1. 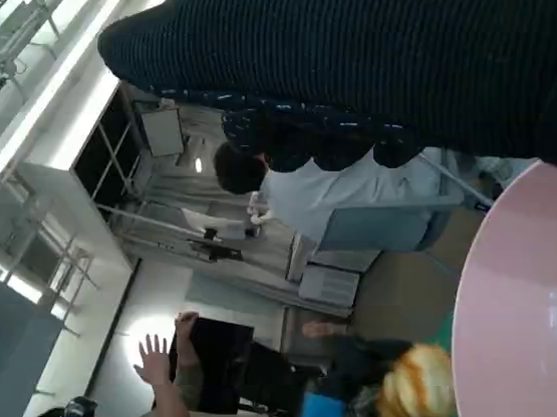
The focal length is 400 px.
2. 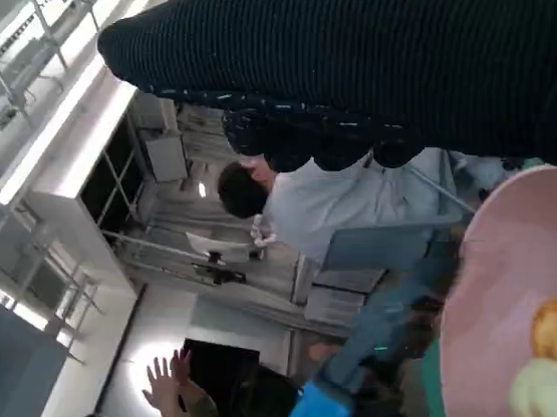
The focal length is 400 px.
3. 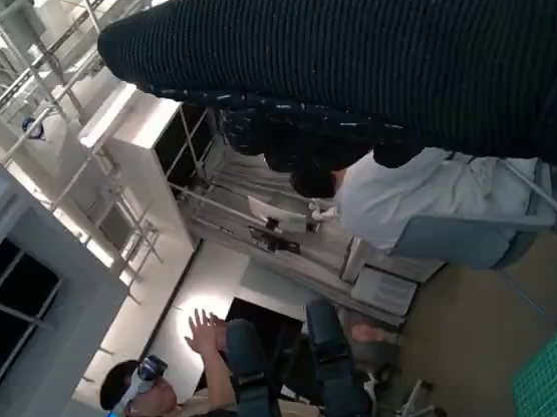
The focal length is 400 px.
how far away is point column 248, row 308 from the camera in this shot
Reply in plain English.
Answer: The camera sees point column 248, row 308 at a depth of 4.02m.
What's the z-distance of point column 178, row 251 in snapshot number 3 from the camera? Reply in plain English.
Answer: The picture puts point column 178, row 251 in snapshot number 3 at a depth of 4.41m.
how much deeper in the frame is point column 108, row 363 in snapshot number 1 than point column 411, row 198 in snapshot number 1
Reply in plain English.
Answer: The depth offset of point column 108, row 363 in snapshot number 1 relative to point column 411, row 198 in snapshot number 1 is 2.63m.
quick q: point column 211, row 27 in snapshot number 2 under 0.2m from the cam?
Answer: Yes.
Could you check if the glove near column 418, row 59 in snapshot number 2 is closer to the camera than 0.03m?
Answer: No.
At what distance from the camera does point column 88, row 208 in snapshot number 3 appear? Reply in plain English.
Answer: Point column 88, row 208 in snapshot number 3 is at a depth of 3.15m.
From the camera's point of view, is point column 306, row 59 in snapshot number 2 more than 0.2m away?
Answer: No.
